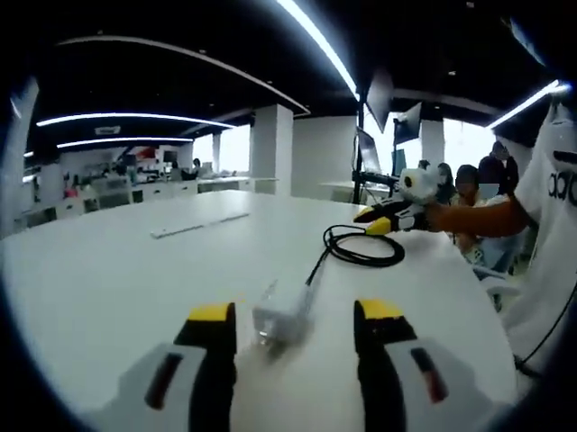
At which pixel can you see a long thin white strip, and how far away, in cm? (198,226), 42.4 centimetres
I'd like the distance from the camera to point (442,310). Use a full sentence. From where the picture was taken, point (442,310) is about 14.1 centimetres away.
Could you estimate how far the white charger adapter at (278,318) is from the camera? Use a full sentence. The distance between the lens and the white charger adapter at (278,318) is 11.8 centimetres.
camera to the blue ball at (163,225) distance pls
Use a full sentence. This image doesn't seem to have a blue ball in it.
